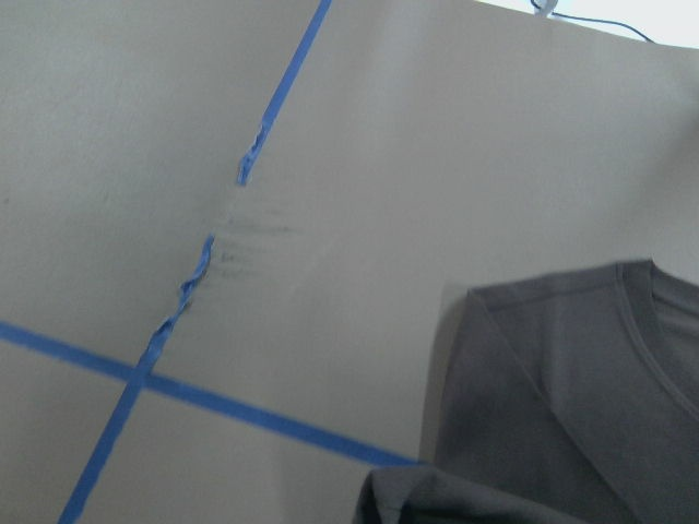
Question: So how far away from us is the shoulder located at (545, 370) in this picture?
Answer: ~31.2 cm

Question: If you measured straight from the shoulder located at (545, 370) to pixel (612, 484) with a ruler, what would you get?
Answer: ~7.0 cm

Question: please estimate depth for pixel (650, 306)
Answer: ~33.5 cm

Question: Depth to pixel (452, 396), please.
Answer: ~30.1 cm

